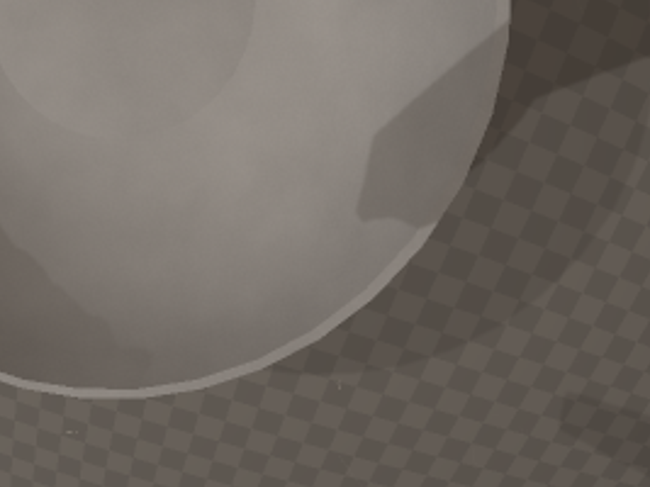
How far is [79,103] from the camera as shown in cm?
19.8

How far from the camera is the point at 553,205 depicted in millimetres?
213

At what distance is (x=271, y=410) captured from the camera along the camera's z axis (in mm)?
243

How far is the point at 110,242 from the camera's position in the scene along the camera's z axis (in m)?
0.203

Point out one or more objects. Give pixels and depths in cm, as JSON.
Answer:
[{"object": "bowl", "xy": [122, 47], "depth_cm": 19.2}]

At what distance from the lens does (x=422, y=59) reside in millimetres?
168

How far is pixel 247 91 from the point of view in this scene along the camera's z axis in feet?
0.645

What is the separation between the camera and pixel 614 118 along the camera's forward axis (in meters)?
0.202
